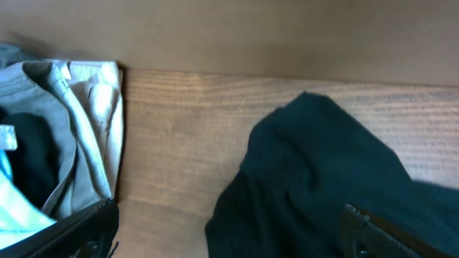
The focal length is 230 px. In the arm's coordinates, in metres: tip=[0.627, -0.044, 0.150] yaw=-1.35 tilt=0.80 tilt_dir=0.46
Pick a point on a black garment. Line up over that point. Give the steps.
Black garment: pixel (34, 157)
Where the gripper would land: (264, 208)
Error right in the picture ≈ -0.215 m
Error up in the picture ≈ 0.044 m
Picture right, in the arm's axes = (cos(yaw), sin(yaw)) = (cos(-1.35), sin(-1.35)) = (0.219, -0.976)
Picture up, in the arm's axes = (-sin(yaw), cos(yaw)) = (0.976, 0.219)
Move = error right × picture right + error up × picture up = -0.215 × (0.219, -0.976) + 0.044 × (0.976, 0.219) = (-0.004, 0.219) m
Target = tip + move = (0.627, -0.044) + (-0.004, 0.219) = (0.623, 0.175) m
Length of the move = √((-0.004)² + 0.219²) = 0.219 m
Lined up already (within 0.02 m)? 0.219 ≥ 0.02, so no
